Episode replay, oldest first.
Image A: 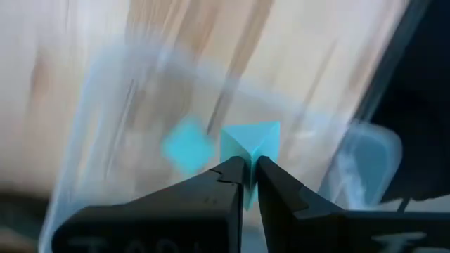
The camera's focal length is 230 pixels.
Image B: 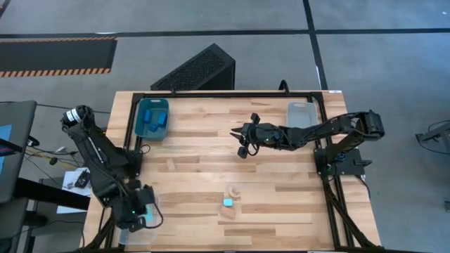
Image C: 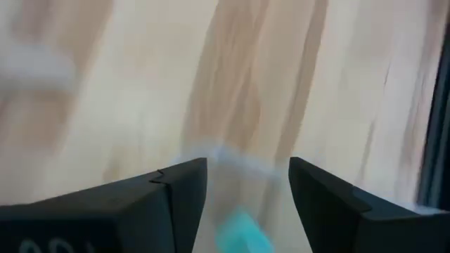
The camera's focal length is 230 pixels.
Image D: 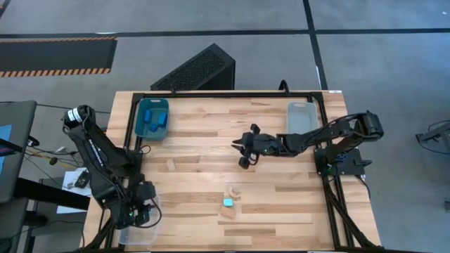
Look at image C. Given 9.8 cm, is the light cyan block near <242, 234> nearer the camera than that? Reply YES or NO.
NO
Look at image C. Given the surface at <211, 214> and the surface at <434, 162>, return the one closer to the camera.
the surface at <211, 214>
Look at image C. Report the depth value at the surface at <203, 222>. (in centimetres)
~20.1 cm
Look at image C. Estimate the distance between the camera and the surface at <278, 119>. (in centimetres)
~21.8 cm
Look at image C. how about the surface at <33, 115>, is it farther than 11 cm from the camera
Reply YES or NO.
YES
